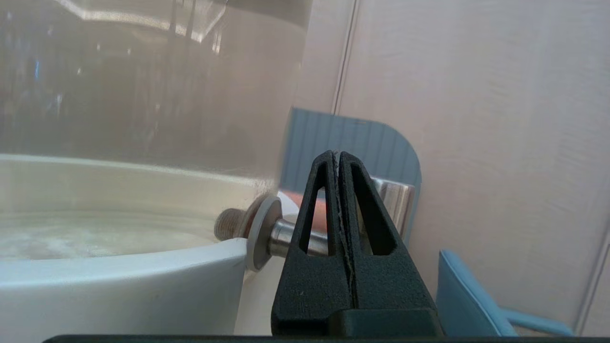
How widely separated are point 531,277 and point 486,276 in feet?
0.440

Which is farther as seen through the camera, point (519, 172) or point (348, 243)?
point (519, 172)

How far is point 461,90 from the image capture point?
3.447 feet

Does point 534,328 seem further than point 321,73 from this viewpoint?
No

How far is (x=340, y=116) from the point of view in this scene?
1.133 meters

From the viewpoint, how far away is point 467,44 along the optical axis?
3.401ft

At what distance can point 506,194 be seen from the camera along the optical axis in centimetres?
103.0

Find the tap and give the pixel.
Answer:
(393, 205)

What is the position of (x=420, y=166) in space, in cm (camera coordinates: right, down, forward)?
(39.7, -3.2, 107.8)

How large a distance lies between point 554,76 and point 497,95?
6.55 inches

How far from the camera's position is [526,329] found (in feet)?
2.962

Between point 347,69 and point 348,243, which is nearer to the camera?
point 348,243

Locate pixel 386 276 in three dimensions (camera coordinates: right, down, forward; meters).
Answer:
(0.021, 0.026, 0.080)

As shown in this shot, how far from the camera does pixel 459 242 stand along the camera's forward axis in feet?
3.552

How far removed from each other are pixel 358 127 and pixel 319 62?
11.88 inches

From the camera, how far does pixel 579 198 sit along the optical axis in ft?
3.183

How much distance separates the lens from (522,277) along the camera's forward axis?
103.1cm

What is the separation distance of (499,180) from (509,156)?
8.7 centimetres
